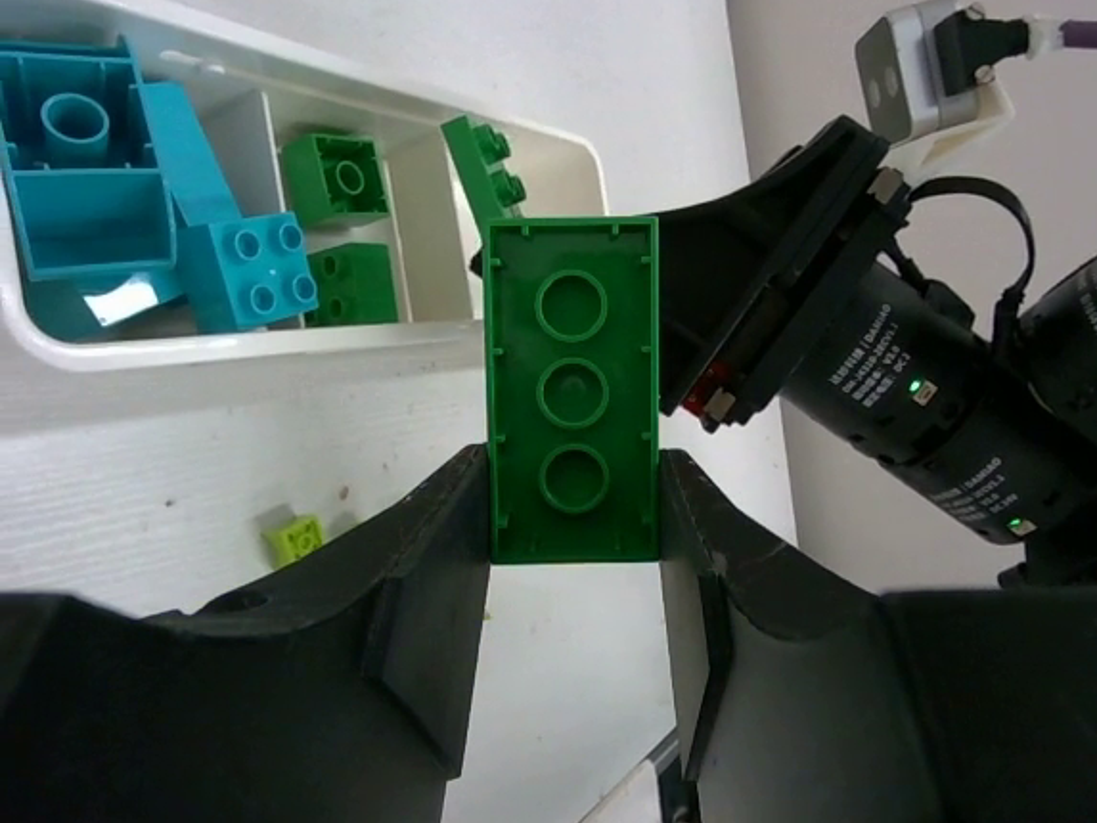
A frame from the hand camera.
1. Width of the longer green brick located at [571, 284] please.
3.1 cm
2. Let me know the length of the longer green brick located at [571, 284].
[1] 3.3 cm
[2] 6.3 cm
[3] 22.2 cm
[4] 11.8 cm
2
